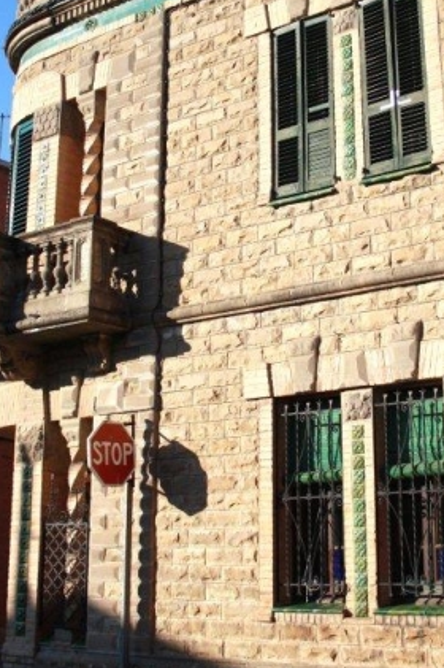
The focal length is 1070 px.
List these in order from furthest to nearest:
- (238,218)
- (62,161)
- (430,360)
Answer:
(62,161)
(238,218)
(430,360)

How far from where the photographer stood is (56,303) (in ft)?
41.7

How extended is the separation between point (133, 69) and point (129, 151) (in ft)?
3.75

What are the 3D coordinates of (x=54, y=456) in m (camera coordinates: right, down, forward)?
(-2.08, 1.51, 13.78)

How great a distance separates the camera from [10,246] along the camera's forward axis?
13.3 metres

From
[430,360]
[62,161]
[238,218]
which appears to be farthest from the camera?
[62,161]

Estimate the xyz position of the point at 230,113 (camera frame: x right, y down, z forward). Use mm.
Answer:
(98, -2611, 12572)

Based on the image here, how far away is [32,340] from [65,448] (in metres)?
1.47

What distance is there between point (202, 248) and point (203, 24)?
116 inches

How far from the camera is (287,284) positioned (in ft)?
37.7

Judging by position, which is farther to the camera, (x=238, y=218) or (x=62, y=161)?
(x=62, y=161)

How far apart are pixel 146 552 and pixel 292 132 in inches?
194

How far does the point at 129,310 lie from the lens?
12.9 m

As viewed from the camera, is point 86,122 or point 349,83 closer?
point 349,83

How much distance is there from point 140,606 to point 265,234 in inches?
169

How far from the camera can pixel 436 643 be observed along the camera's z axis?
9790mm

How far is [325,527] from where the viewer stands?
433 inches

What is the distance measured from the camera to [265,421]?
11.4 metres

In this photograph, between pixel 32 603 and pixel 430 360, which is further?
pixel 32 603

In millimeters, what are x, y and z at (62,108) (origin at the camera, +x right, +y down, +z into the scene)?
(-2166, -3053, 14497)

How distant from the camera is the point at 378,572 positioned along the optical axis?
407 inches

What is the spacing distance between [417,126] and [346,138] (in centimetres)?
89

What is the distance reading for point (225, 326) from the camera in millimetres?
12001
